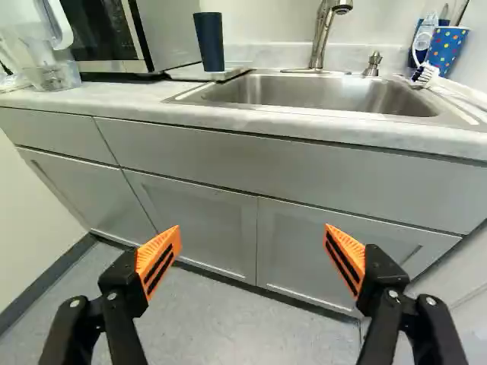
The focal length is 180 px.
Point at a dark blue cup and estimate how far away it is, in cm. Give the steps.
Location: (208, 26)
Opposite edges: (198, 42), (222, 41)
Span in pixels = sqrt((222 - 198)**2 + (42 - 41)**2) = 24 px
Physical span ~ 7.4 cm
Distance = focal length * physical span / span in pixels = 180 * 7.4 / 24 = 55.5 cm
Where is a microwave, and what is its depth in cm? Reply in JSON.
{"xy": [122, 36], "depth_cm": 51.3}
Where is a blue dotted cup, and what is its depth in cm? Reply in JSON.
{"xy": [449, 38], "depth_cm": 47.6}
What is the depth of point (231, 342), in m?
0.747
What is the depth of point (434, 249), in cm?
41.3
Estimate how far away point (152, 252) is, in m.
0.137
